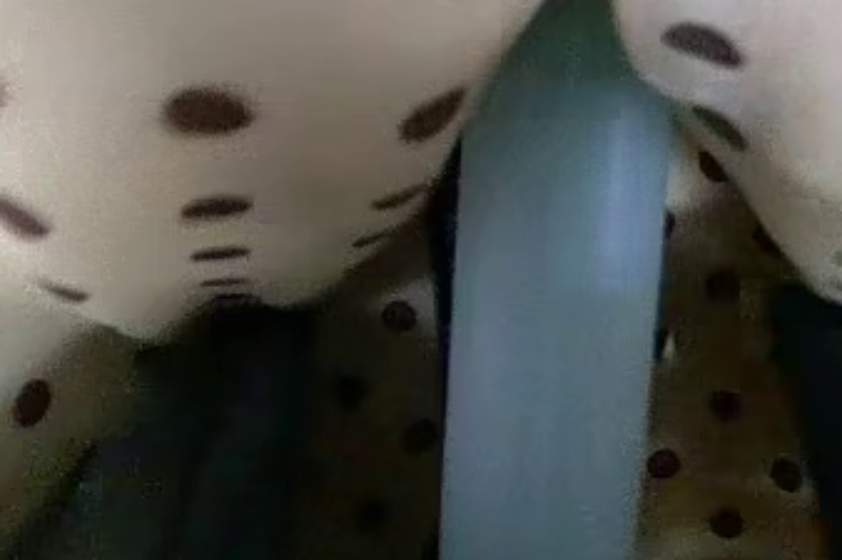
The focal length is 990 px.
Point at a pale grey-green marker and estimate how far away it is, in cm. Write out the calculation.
Pixel: (546, 464)
Edge pixels: (448, 406), (646, 426)
Apparent span = √((646 − 448)² + (426 − 406)²) = 199 px
Real span ≈ 1.8 cm
Distance from the camera = focal length × real span / apparent span = 990 × 1.8 / 199 = 9.0 cm
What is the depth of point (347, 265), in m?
0.08
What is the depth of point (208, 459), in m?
0.07
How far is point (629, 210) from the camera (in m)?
0.08
